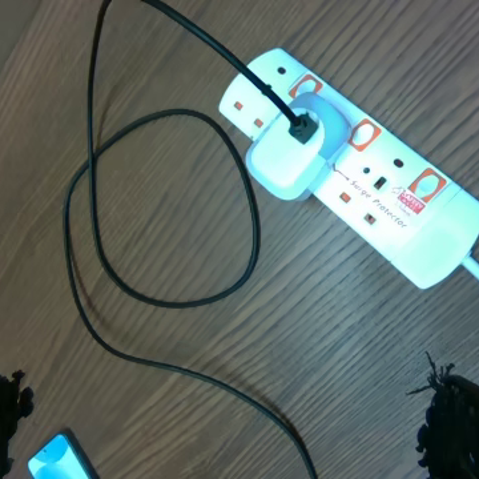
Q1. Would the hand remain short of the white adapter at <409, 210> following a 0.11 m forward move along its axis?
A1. yes

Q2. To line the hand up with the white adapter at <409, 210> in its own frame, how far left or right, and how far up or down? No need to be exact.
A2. Go 0.12 m to the right and 0.03 m down.

